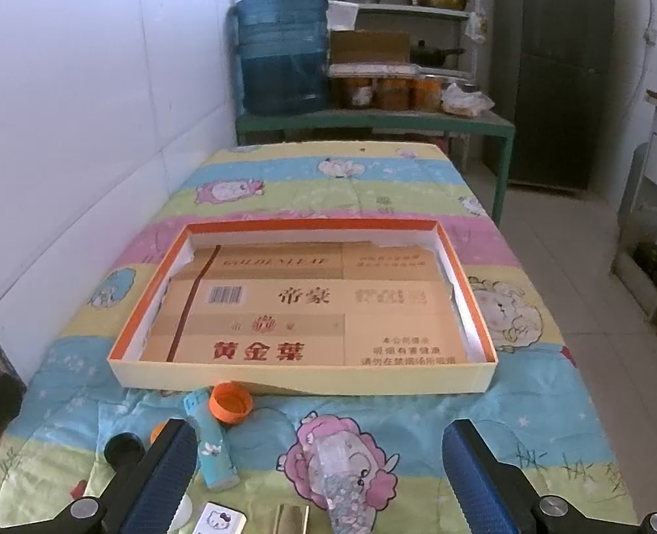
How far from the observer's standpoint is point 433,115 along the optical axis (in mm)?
1102

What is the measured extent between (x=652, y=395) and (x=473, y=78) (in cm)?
173.3

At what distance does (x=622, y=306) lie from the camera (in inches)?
47.26

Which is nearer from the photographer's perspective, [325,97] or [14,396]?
[14,396]

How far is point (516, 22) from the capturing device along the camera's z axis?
1.608 m

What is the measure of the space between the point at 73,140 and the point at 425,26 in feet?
7.238

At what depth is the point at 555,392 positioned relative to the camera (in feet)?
0.929

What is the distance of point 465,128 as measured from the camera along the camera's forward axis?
1076mm

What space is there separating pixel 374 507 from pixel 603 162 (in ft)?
8.183

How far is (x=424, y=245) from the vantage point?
0.464 m

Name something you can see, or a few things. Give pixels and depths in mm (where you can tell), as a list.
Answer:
- clear glittery case (347, 498)
- shallow cardboard tray (304, 377): 278 mm
- water jug (283, 47)
- white tiled wall (56, 119): 351 mm
- orange cap (230, 403): 267 mm
- teal lighter (211, 446): 241 mm

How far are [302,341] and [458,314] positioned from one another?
0.147 m

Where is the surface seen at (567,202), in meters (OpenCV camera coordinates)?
(1.339, -0.404, 1.975)

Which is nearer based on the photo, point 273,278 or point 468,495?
point 468,495

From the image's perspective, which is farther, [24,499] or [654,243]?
[654,243]

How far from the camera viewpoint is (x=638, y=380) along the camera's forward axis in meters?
0.911

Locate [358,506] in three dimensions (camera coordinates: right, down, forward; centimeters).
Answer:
(1.7, 13.4, 19.9)

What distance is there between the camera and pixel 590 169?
6.497 feet
